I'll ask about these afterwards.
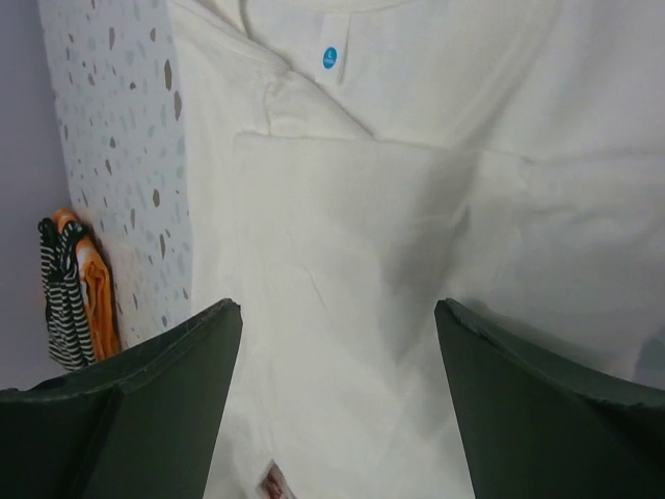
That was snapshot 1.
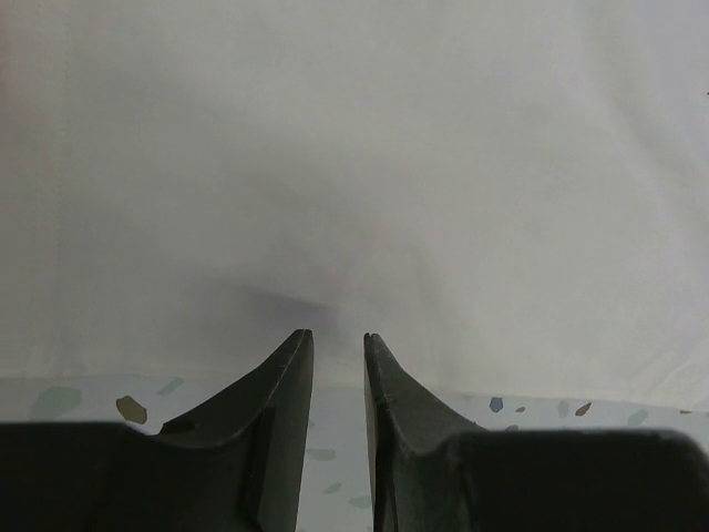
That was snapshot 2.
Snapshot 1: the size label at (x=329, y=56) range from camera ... 6.9 inches.
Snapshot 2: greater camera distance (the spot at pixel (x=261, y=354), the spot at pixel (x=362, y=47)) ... The spot at pixel (x=261, y=354).
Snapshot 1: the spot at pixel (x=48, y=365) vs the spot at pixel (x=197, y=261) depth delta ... 16.3 inches.
